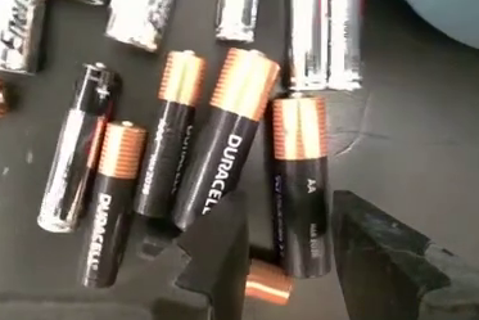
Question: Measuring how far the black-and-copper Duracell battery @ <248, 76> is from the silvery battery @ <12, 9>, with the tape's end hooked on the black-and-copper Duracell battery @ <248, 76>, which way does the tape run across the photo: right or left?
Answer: Left

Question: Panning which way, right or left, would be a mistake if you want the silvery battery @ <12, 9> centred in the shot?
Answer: Right

